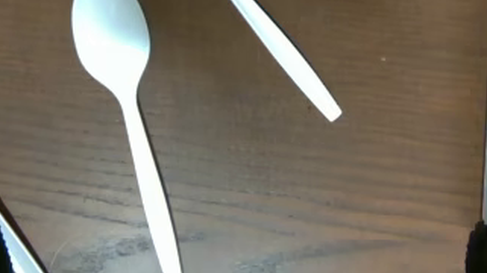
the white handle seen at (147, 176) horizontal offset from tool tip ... left 4.3 cm
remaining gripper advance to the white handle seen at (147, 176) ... 13.6 cm
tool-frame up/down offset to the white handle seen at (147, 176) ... down 8.7 cm
